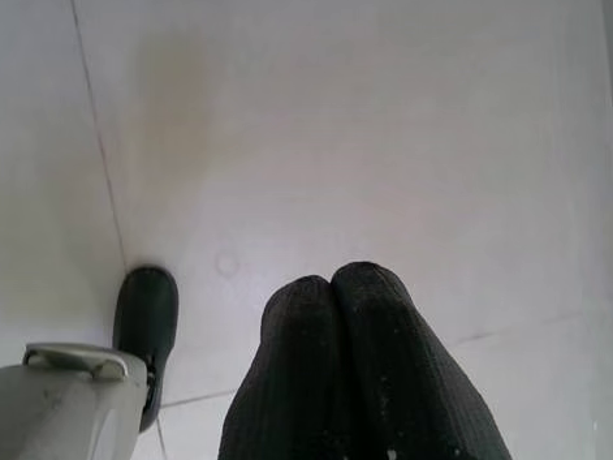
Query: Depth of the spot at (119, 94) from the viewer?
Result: approx. 23.8 inches
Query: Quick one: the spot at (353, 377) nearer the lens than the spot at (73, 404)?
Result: yes
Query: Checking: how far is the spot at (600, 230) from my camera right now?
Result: approx. 28.6 inches
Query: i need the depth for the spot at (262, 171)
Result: approx. 25.0 inches
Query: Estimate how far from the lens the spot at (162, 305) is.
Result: approx. 23.3 inches
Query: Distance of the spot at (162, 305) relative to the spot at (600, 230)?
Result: approx. 22.6 inches
